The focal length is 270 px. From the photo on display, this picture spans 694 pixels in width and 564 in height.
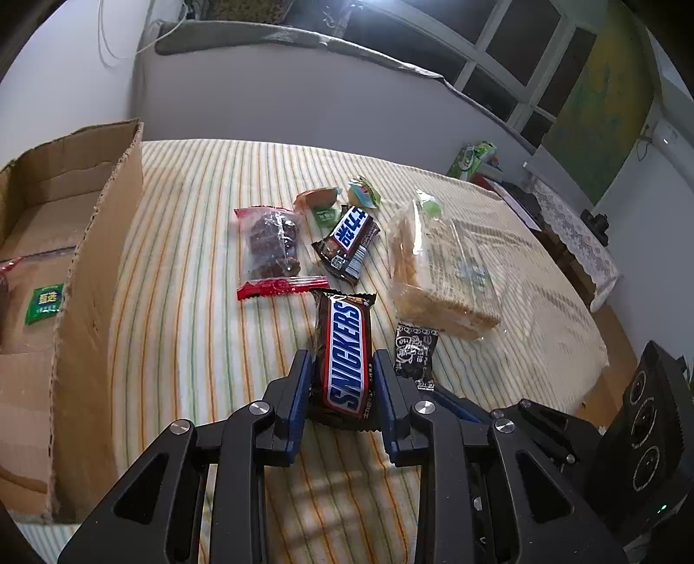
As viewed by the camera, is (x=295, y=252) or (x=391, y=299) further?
(x=391, y=299)

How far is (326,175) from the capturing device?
0.274m

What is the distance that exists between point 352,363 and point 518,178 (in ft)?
4.579

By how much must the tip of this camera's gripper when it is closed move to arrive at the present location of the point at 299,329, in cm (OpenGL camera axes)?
(-2.3, 1.2, -1.6)

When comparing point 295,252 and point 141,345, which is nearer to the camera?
point 141,345

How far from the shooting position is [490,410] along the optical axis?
0.493 ft

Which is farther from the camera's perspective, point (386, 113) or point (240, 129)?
point (386, 113)

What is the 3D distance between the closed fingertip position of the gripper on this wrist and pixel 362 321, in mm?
22

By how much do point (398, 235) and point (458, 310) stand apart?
0.079m

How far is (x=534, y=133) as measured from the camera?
1.503 metres

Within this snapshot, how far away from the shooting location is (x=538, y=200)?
100.4 cm

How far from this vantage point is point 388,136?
2.444 feet

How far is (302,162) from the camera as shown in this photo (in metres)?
0.280

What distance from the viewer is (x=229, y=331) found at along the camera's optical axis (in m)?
0.131

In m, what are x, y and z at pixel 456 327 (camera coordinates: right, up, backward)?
(0.078, -0.026, -0.170)

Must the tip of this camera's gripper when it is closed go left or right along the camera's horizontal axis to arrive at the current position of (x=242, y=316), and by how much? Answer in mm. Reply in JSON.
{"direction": "left", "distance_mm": 54}

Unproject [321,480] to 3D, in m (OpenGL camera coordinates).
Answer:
(-0.009, -0.086, -0.098)

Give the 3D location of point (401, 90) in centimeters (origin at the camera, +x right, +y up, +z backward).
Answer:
(17.6, 58.6, -61.4)

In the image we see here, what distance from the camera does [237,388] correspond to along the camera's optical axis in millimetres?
114

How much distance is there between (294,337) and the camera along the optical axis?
0.142m

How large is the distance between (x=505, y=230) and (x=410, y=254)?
30.9 cm

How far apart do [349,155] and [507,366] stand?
1.021ft

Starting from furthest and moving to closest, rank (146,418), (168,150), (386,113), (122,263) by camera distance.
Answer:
(386,113), (168,150), (122,263), (146,418)

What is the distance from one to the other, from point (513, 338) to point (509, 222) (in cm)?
29.3

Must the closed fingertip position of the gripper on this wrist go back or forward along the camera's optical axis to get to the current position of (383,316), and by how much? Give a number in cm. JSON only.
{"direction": "forward", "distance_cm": 4.2}

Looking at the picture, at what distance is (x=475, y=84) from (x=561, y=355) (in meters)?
1.917

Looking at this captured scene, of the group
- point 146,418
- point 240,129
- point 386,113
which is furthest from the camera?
point 386,113
